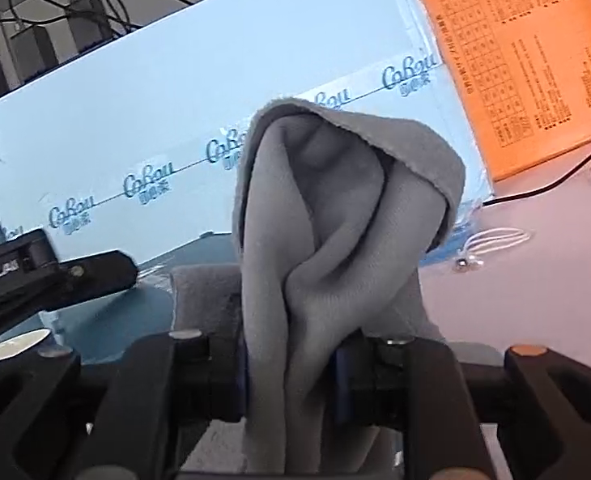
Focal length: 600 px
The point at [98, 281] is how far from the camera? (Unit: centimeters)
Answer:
25.8 cm
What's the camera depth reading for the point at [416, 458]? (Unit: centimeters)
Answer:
6.5 cm
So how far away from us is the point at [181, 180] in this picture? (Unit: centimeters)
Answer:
57.1 cm
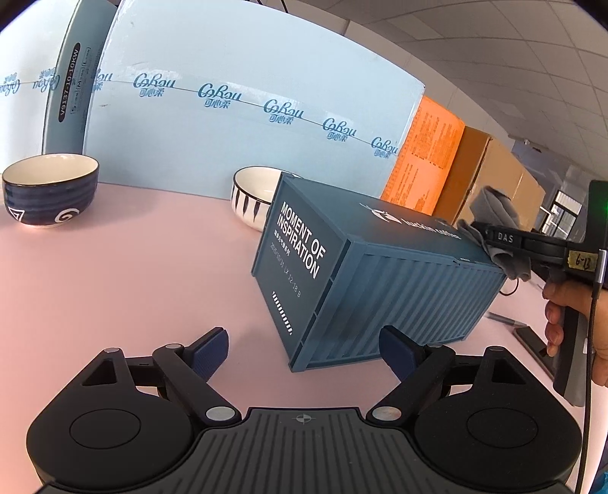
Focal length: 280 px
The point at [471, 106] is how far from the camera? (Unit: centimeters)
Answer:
408.7 cm
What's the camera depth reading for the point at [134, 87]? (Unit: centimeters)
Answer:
26.1 cm
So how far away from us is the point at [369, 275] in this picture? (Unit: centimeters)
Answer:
14.6 cm
